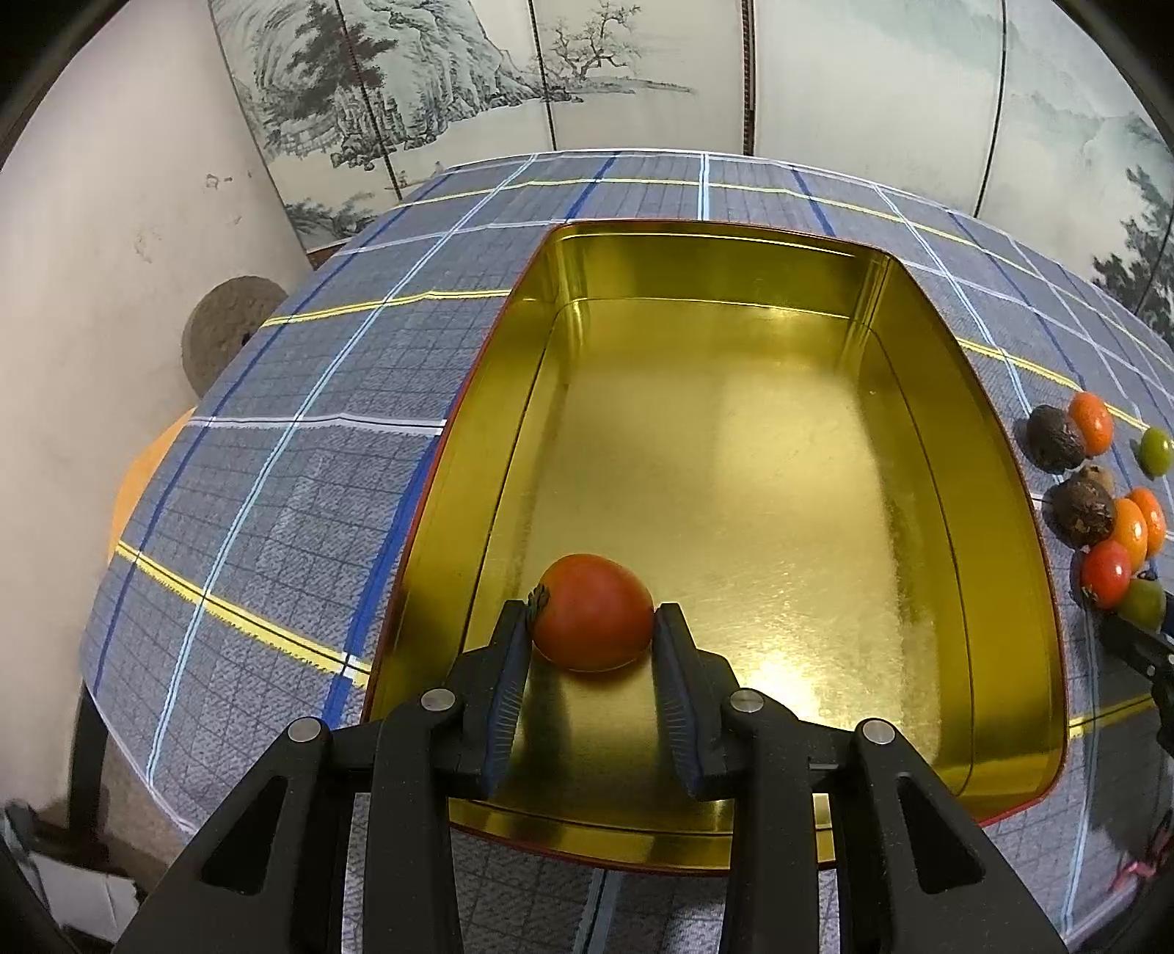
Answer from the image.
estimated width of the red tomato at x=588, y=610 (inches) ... 1.3
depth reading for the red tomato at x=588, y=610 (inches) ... 4.3
